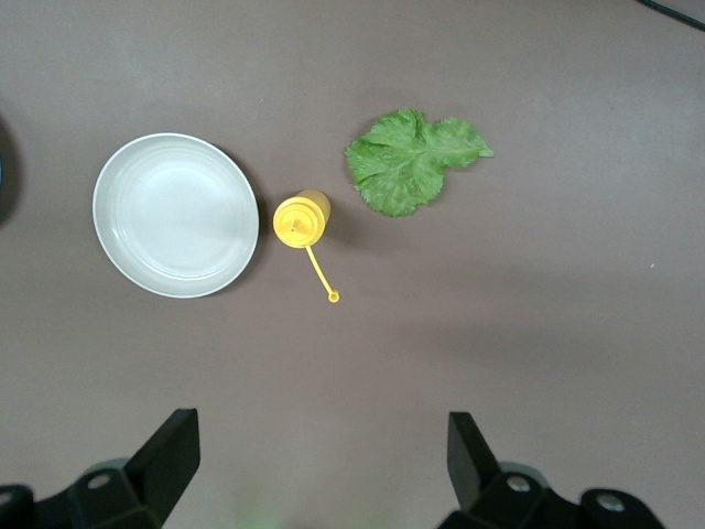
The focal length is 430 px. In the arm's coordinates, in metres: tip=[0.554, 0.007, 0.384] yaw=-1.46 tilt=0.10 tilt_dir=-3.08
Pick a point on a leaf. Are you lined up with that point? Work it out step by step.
Leaf: pixel (398, 162)
Going straight down, the gripper lands at: (345, 247)
Gap right in the image ~ 0.065 m
Gap up in the image ~ 0.103 m
Image right, in the arm's axes = (cos(yaw), sin(yaw)) = (cos(-1.46), sin(-1.46)) = (0.111, -0.994)
Image up, in the arm's axes = (-sin(yaw), cos(yaw)) = (0.994, 0.111)
Move = gap right * image right + gap up * image up = 0.065 * (0.111, -0.994) + 0.103 * (0.994, 0.111) = (0.110, -0.053) m
Target = tip + move = (0.554, 0.007) + (0.110, -0.053) = (0.664, -0.046) m
Distance to move = sqrt(0.110**2 + (-0.053)**2) = 0.122 m
Lined up (within 0.02 m)? 0.122 >= 0.02, so no
